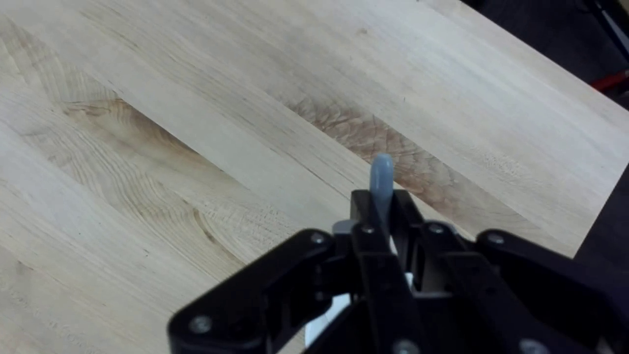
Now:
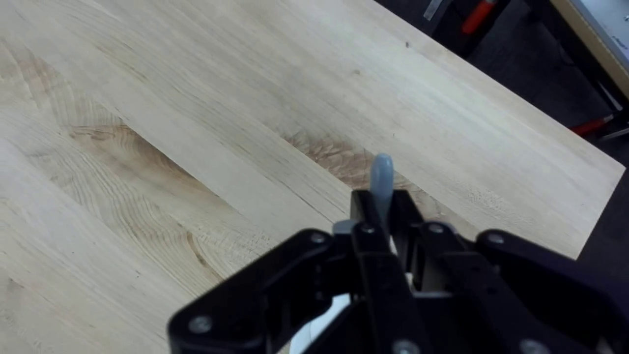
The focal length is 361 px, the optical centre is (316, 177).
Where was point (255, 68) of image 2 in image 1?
[254, 31]
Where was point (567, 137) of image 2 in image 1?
[589, 95]
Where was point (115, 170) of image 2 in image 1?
[114, 148]
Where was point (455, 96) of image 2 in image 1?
[469, 54]
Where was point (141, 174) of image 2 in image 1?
[142, 150]
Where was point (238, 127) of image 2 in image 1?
[239, 97]
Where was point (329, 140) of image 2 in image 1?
[336, 107]
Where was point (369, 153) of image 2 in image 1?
[379, 120]
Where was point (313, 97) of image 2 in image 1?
[318, 61]
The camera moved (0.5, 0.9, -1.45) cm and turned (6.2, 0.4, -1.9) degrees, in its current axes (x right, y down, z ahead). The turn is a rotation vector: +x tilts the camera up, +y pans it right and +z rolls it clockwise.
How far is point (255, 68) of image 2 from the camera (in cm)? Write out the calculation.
Match in image 1: (254, 31)
Lens distortion: small
With the camera's turn undone = (254, 31) rotated by (-6.2, -0.4, 1.9) degrees = (258, 73)
Shift in y = 73 - 68 = 5 px, too small to triangulate
Depth ≈ 38.5 cm
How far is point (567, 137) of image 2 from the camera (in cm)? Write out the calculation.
Match in image 1: (589, 95)
Lens distortion: small
With the camera's turn undone = (589, 95) rotated by (-6.2, -0.4, 1.9) degrees = (582, 144)
Shift in x = 582 - 567 = 15 px
Pixels from centre = 582 - 316 = 266 px
Depth = (focal length · move right - pixels from centre · move ahead) / shift = (361 · 0.5 - 266 · (-1.45)) / 15 = (180.5 - (-385.7)) / 15 = 566.2 / 15 = 37.7 cm
